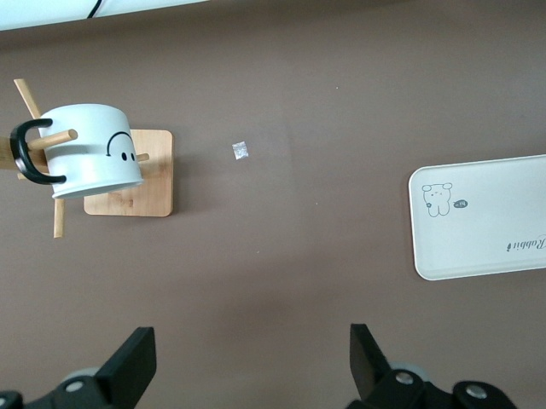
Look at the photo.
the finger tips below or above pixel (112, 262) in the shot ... below
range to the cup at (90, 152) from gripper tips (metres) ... 0.274
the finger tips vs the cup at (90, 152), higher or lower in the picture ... lower
